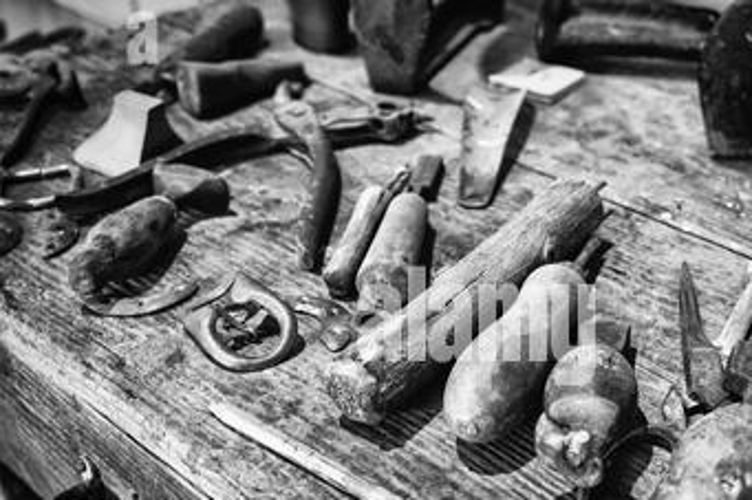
<question>From the viewpoint of this shot, is the shoemaker tool seen at [715, 452] under 10 in away?</question>
<answer>no</answer>
<question>Compute the depth of the wooden stick seen at [459, 302] in camera coordinates.</question>
<answer>about 24.7 in</answer>
<question>Tell me the distance between the wooden stick seen at [459, 302] and the wooden dowel seen at [345, 479].</question>
<answer>about 4.6 in</answer>
